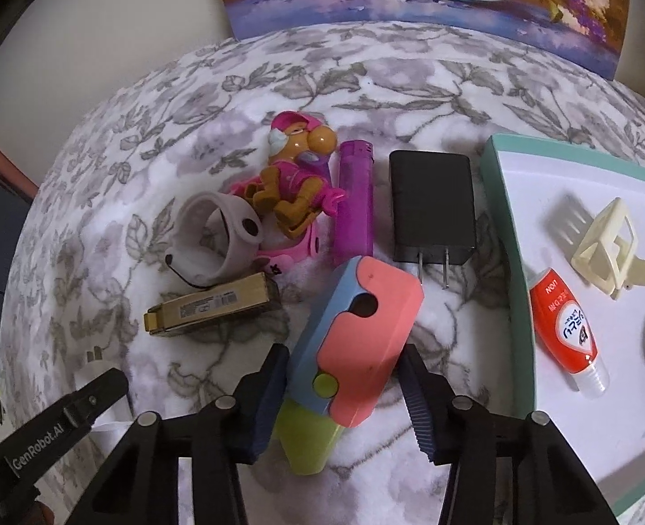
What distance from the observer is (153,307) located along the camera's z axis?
0.134 meters

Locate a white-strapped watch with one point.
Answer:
(214,239)

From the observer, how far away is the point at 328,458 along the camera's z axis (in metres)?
0.108

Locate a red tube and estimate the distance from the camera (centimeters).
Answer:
[563, 324], 8.7 centimeters

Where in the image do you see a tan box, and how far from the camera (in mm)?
(210, 309), 127 mm

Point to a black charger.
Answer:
(431, 206)

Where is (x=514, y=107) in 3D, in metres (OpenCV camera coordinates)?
(0.155, -0.132, 0.161)

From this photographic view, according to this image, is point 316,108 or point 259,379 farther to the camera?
point 316,108

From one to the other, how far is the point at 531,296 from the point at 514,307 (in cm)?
1.1

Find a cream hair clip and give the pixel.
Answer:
[604, 244]

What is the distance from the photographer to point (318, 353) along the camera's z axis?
107 mm

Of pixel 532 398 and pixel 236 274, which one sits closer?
pixel 532 398

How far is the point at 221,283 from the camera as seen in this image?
0.427 feet

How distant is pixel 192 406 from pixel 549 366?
195 millimetres

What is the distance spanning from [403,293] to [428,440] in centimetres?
6.0

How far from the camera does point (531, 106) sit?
0.159 metres

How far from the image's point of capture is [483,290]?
12.2 cm

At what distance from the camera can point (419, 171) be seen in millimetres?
121

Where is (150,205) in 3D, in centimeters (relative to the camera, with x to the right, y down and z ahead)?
(-14.3, -4.9, 19.3)

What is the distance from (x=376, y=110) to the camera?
0.177 metres

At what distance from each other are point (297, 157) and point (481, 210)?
105 millimetres

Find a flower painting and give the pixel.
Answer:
(425, 2)

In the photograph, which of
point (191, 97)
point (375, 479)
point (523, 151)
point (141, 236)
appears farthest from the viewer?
point (191, 97)
